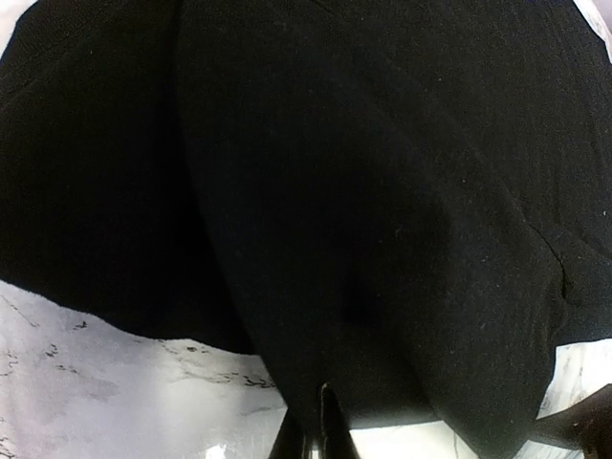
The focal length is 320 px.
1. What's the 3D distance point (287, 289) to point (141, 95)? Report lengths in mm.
~69 mm
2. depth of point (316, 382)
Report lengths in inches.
~3.8 in
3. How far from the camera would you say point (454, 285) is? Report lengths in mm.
~119 mm
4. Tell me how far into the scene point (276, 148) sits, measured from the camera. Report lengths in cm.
~9.1 cm
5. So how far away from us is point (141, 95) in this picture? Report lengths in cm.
~7.3 cm
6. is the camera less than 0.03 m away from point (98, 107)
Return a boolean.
false
